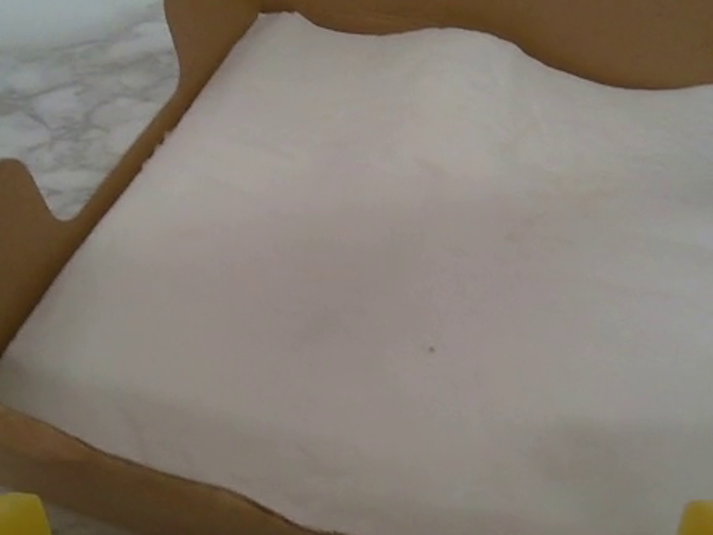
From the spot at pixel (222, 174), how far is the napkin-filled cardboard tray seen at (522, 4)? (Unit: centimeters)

12.2 centimeters

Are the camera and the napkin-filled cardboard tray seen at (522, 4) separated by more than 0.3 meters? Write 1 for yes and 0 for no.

0

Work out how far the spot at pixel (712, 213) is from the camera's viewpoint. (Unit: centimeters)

19.2 centimeters

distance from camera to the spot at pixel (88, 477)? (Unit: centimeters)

11.4 centimeters

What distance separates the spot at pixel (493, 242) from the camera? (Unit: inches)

7.1 inches

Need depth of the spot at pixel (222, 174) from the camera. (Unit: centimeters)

19.9 centimeters

